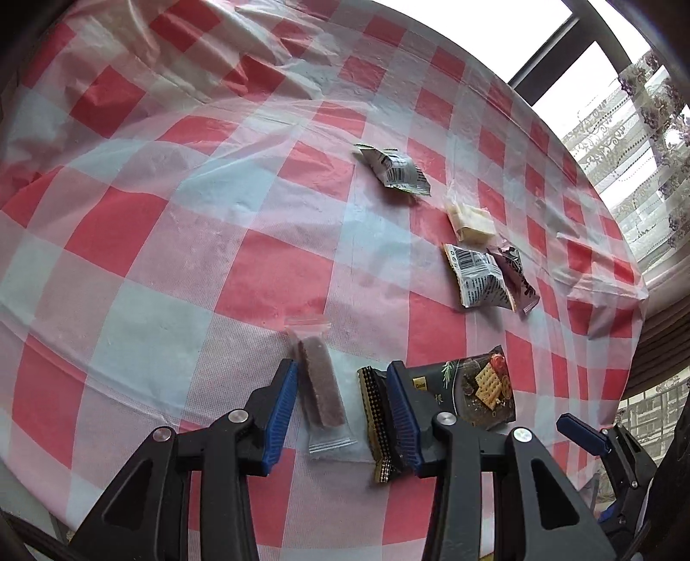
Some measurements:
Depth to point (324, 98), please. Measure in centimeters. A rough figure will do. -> It's 25 cm away.
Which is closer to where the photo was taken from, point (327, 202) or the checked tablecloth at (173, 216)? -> The checked tablecloth at (173, 216) is nearer the lens.
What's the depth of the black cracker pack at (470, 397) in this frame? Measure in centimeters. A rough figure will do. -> It's roughly 14 cm from the lens.
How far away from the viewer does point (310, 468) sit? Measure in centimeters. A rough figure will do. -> Looks like 11 cm.
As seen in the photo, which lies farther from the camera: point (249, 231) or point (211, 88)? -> Point (211, 88) is further.
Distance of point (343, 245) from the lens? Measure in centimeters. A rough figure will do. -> 17 cm or so.
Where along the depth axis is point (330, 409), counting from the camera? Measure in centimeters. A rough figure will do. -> 12 cm or so.
